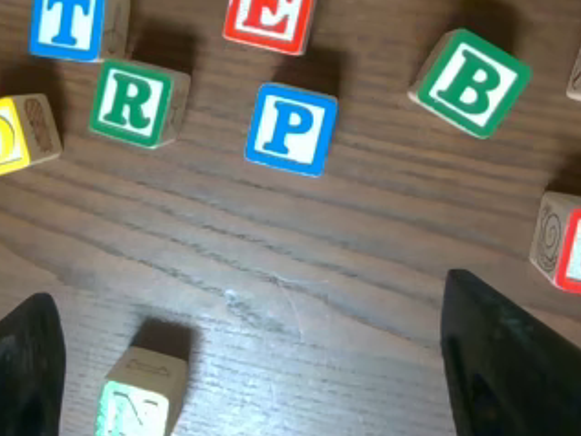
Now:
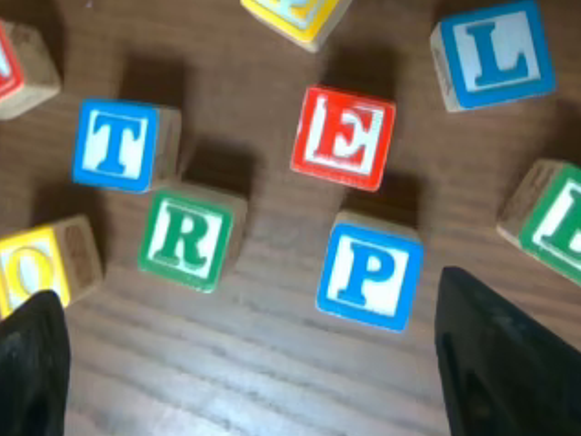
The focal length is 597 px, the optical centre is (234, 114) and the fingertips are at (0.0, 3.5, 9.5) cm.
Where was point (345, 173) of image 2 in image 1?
[271, 39]
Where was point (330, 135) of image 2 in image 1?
[257, 6]
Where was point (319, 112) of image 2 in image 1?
out of view
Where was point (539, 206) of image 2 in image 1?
[436, 65]
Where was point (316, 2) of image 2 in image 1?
out of view
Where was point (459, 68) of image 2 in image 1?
out of view
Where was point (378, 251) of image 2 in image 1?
[299, 108]
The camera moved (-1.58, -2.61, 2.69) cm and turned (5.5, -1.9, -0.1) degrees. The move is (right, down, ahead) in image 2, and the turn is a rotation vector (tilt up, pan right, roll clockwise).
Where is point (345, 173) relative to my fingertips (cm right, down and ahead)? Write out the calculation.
Same point in image 1: (271, 39)
Lens distortion: small
With the camera's turn undone = (271, 39) rotated by (-5.5, 1.9, 0.1) degrees = (291, 97)
Parallax in y = 97 − 173 = -76 px
Pixels from centre = 97 − 114 = -17 px
Depth = (focal length × move down − pixels from centre × move ahead) ÷ parallax = (597 × (-2.61) − (-17) × 2.69) ÷ (-76) = (-1558.17 − (-45.73)) ÷ (-76) = -1512.44 ÷ (-76) = 19.9 cm
Right of the camera = (x − centre x) × depth ÷ focal length = (345 − 234) × 19.9 ÷ 597 = 3.7 cm
Down from the camera = (y − centre y) × depth ÷ focal length = (173 − 114) × 19.9 ÷ 597 = 2.0 cm
Offset = (right, down, depth) − fingertips = (3.7, 2.0, 19.9) − (0.0, 3.5, 9.5) = (3.7, -1.5, 10.4) cm
Between the fingers? no
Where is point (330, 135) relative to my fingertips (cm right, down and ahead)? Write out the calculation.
Same point in image 1: (257, 6)
Lens distortion: small
With the camera's turn undone = (257, 6) rotated by (-5.5, 1.9, 0.1) degrees = (277, 64)
Parallax in y = 64 − 135 = -71 px
Pixels from centre = 64 − 114 = -50 px
Depth = (focal length × move down − pixels from centre × move ahead) ÷ parallax = (597 × (-2.61) − (-50) × 2.69) ÷ (-71) = (-1558.17 − (-134.5)) ÷ (-71) = -1423.67 ÷ (-71) = 20.1 cm
Right of the camera = (x − centre x) × depth ÷ focal length = (330 − 234) × 20.1 ÷ 597 = 3.2 cm
Down from the camera = (y − centre y) × depth ÷ focal length = (135 − 114) × 20.1 ÷ 597 = 0.7 cm
Offset = (right, down, depth) − fingertips = (3.2, 0.7, 20.1) − (0.0, 3.5, 9.5) = (3.2, -2.8, 10.6) cm
Between the fingers? no
